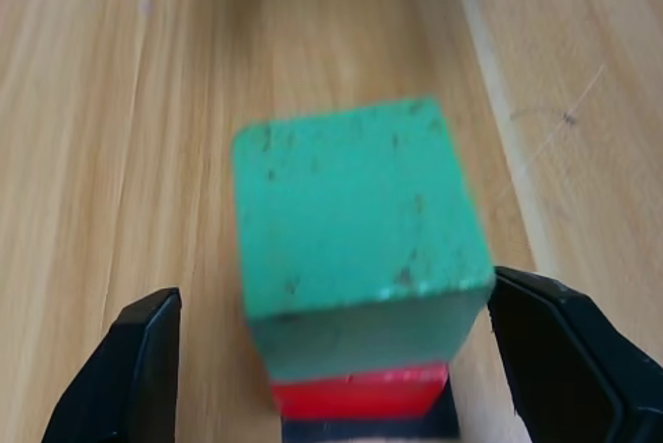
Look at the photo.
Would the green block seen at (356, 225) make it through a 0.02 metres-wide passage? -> no
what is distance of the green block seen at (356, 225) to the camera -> 3.6 inches
